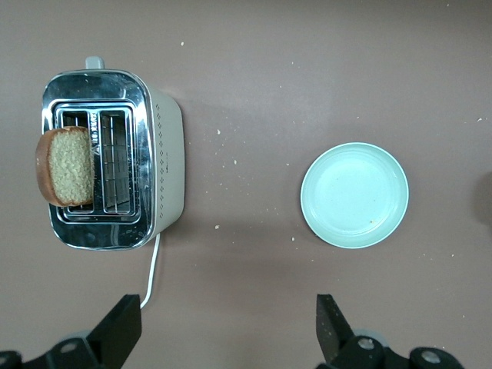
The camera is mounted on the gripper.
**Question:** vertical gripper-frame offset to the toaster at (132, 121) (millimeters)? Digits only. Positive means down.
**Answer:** -130

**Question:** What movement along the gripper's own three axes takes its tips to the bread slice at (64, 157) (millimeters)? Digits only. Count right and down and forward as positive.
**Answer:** (-225, -82, 220)

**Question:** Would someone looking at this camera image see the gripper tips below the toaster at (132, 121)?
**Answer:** yes

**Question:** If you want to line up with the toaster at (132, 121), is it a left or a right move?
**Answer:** left

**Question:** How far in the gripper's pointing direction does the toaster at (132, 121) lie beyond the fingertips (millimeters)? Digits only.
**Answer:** 239

